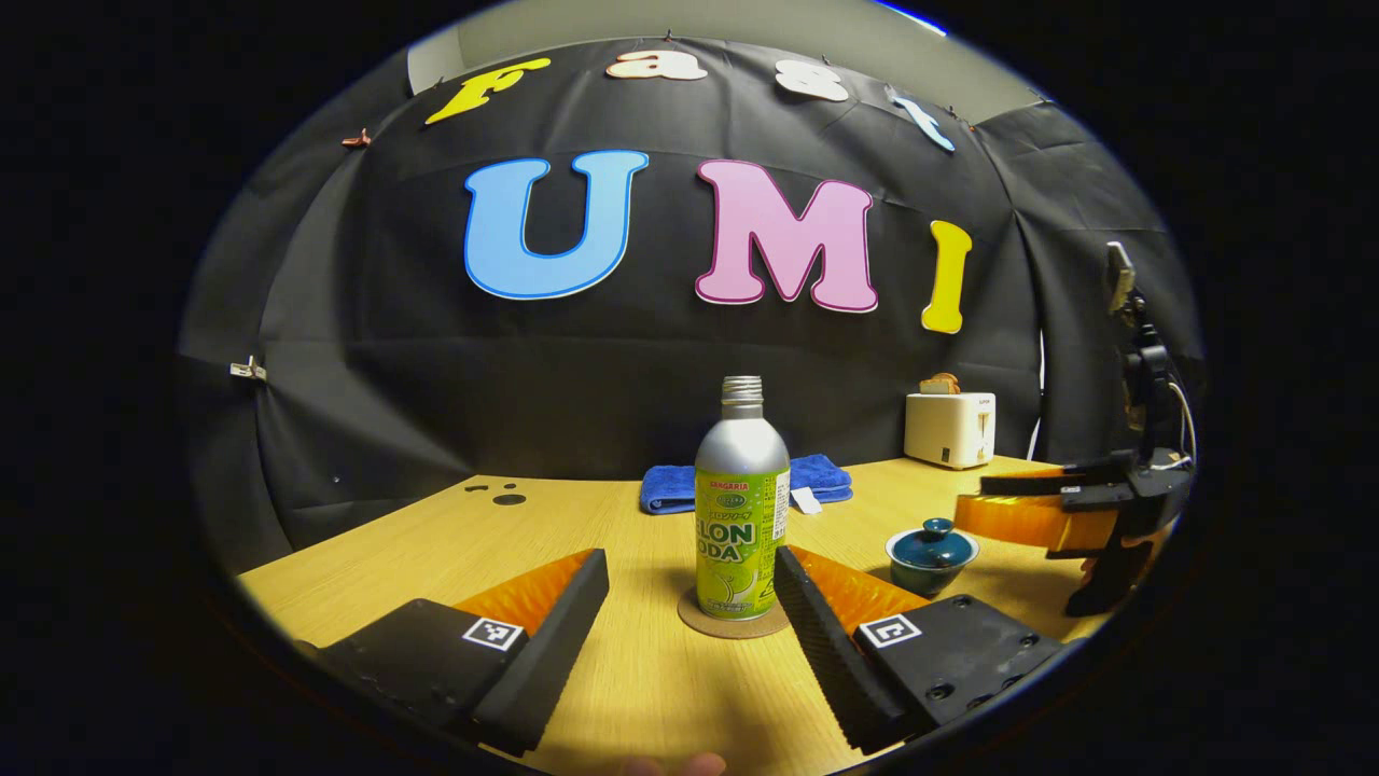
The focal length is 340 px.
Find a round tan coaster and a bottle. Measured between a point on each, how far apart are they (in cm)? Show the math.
Round tan coaster: pixel (772, 621), depth ≈ 18.6 cm
Bottle: pixel (744, 459), depth ≈ 18.9 cm
Offset across the image ≈ 14.1 cm
Depth offset = 18.9 − 18.6 = 0.3 cm
Distance = √(offset across the image² + depth offset²) = √(14.1² + 0.3²) = 14.1 cm
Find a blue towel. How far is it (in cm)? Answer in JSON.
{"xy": [668, 483], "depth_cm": 46.8}
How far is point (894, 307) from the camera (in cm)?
55.9
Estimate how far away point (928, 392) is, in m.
0.598
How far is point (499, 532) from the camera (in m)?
0.326
